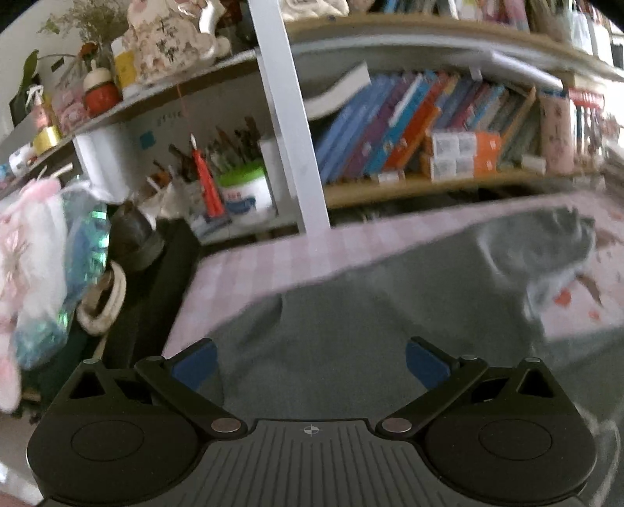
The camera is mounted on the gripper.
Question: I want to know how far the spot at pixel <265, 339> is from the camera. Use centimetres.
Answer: Roughly 26.6 cm from the viewpoint.

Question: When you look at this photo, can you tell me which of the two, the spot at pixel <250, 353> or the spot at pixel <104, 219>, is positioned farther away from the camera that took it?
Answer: the spot at pixel <104, 219>

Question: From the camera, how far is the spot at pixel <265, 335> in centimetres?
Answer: Looks like 27.2 cm.

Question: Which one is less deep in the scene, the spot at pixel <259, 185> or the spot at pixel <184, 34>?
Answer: It looks like the spot at pixel <184, 34> is nearer.

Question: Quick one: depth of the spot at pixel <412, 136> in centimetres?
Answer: Looks like 47.5 cm.

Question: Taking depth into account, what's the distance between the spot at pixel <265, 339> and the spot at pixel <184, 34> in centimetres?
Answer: It's about 41.9 cm.

